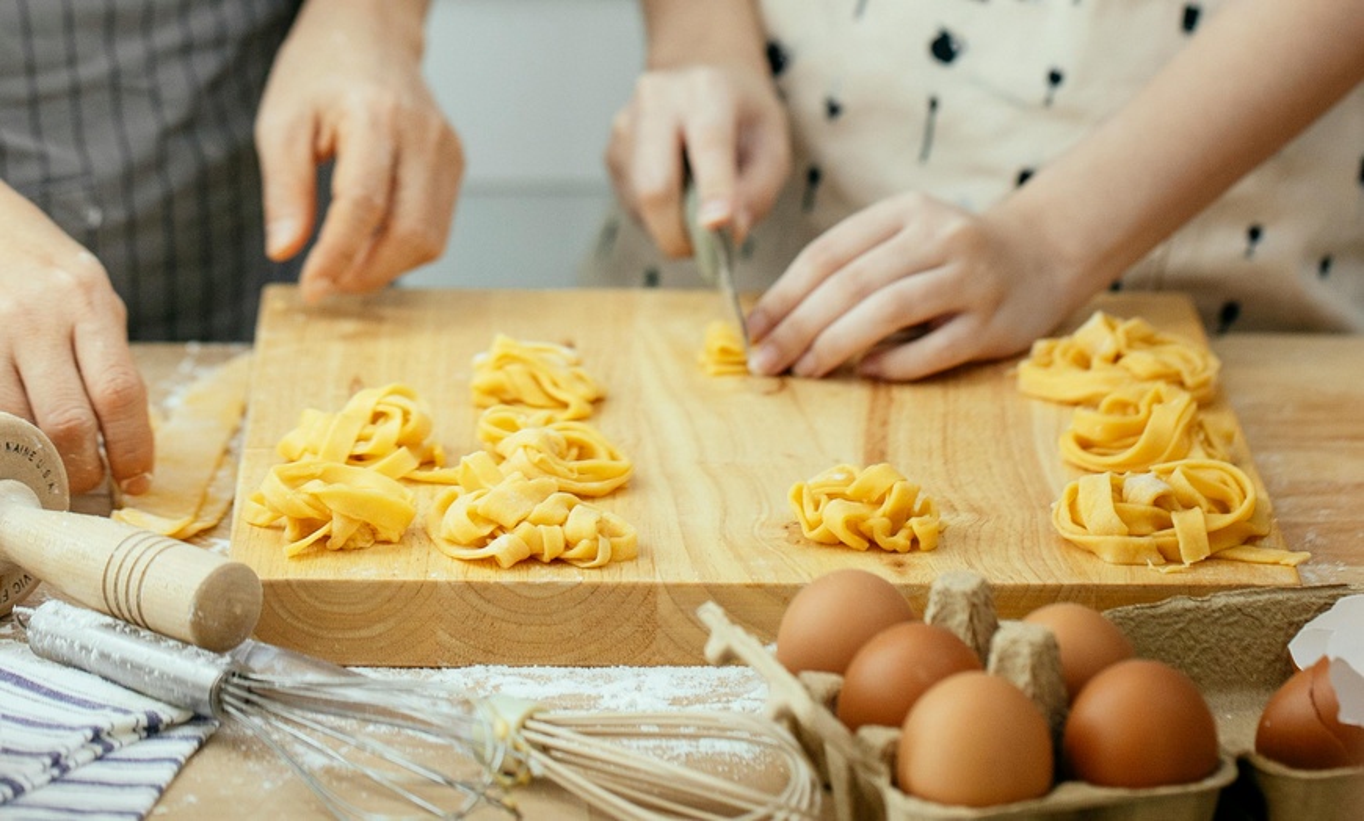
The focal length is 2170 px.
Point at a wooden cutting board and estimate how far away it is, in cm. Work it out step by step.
Location: (670, 491)
Edges: (246, 475), (1281, 546)
Apparent span = sqrt((1281 - 246)^2 + (546 - 475)^2) = 1037 px
Actual span: about 40.6 cm
Depth = focal length * actual span / apparent span = 2170 * 40.6 / 1037 = 85.0 cm
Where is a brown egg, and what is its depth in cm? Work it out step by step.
Location: (974, 743)
Edges: (900, 741), (1051, 746)
Apparent span = sqrt((1051 - 900)^2 + (746 - 741)^2) = 151 px
Actual span: about 4.2 cm
Depth = focal length * actual span / apparent span = 2170 * 4.2 / 151 = 60.4 cm
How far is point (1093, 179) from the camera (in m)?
0.954
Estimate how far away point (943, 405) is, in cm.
92.5
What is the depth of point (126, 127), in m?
1.047
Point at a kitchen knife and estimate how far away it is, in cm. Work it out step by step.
Location: (715, 262)
Edges: (687, 187), (747, 351)
Apparent span = sqrt((747 - 687)^2 + (351 - 187)^2) = 175 px
Actual span: about 8.1 cm
Depth = focal length * actual span / apparent span = 2170 * 8.1 / 175 = 100.4 cm
